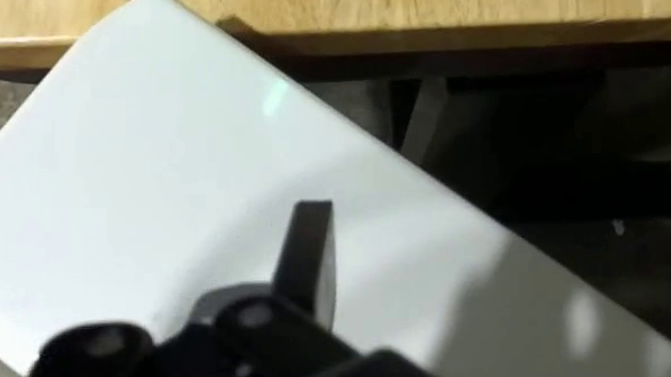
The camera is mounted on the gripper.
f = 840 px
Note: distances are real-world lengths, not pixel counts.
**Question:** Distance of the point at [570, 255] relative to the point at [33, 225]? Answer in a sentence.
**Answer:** The distance separating the point at [33, 225] and the point at [570, 255] is roughly 95.1 centimeters.

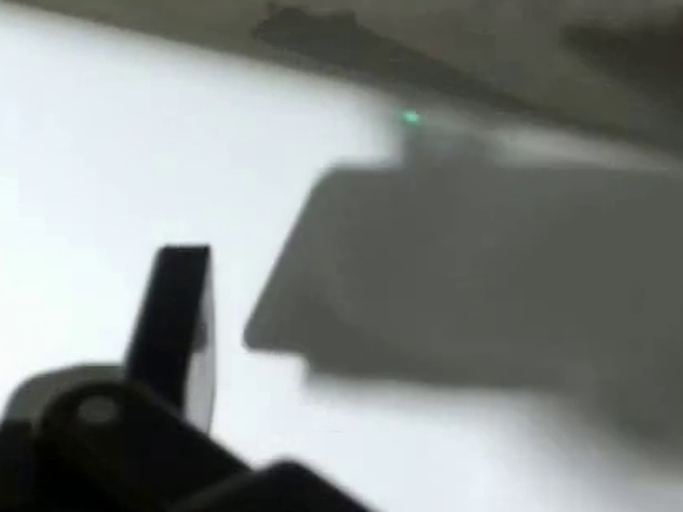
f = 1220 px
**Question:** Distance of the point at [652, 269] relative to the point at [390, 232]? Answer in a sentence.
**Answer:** The distance separating the point at [390, 232] and the point at [652, 269] is roughly 3.8 centimeters.

